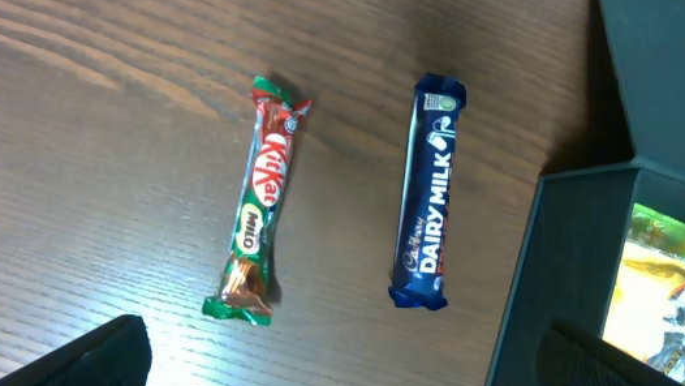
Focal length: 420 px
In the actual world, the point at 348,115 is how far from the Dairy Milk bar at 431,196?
75 millimeters
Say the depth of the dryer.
not visible
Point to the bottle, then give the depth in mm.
no bottle in view
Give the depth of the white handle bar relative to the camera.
can't see any white handle bar
